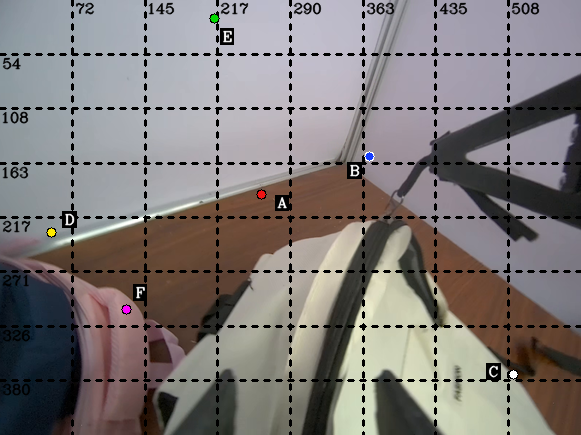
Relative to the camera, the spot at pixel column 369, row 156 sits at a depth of 68 cm.
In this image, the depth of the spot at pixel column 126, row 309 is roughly 25 cm.
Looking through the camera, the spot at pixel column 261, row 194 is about 54 cm away.
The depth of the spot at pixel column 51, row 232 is 39 cm.
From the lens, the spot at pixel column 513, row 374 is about 34 cm away.
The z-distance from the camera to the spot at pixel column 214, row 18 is 36 cm.
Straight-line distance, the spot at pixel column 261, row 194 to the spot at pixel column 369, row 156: 34 cm.
